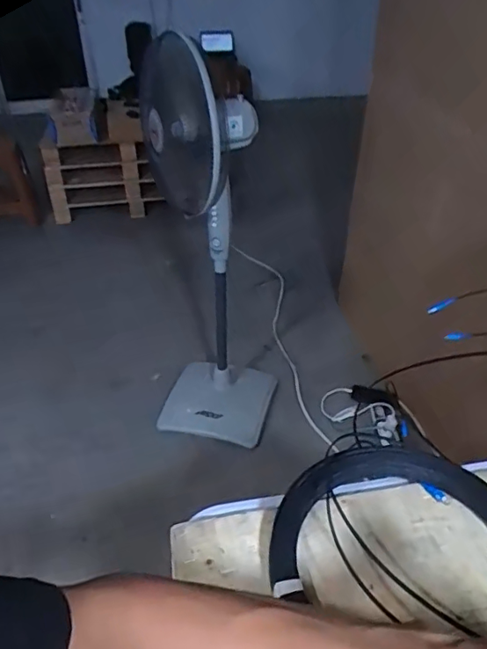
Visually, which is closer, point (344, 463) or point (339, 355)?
point (344, 463)

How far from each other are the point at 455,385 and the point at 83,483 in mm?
1257

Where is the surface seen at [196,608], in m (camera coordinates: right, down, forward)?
(-0.032, 0.194, 0.355)

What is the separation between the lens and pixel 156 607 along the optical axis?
0.348 metres

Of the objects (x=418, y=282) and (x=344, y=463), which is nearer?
(x=344, y=463)

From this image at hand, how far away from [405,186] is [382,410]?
0.777 meters

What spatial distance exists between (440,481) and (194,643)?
479 mm

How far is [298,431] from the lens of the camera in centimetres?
184.5

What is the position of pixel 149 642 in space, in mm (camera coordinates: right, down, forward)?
(-63, 211, 344)

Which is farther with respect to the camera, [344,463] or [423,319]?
[423,319]

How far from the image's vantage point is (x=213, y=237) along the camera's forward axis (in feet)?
5.231

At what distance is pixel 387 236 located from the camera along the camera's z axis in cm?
192.7

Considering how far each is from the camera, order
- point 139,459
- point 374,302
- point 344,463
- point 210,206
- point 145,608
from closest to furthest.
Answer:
1. point 145,608
2. point 344,463
3. point 210,206
4. point 139,459
5. point 374,302

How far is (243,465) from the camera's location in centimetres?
178.6

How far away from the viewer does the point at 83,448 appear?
5.934 feet

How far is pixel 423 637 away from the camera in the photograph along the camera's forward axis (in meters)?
0.341

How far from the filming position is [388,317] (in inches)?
81.01

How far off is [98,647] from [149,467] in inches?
59.35

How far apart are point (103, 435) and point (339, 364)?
3.413 ft

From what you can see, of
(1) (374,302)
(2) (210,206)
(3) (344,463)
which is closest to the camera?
(3) (344,463)

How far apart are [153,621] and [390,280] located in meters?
1.788

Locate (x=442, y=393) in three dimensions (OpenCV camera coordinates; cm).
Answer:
(60.2, 20.9, 156.5)

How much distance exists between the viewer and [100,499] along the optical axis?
5.804 ft
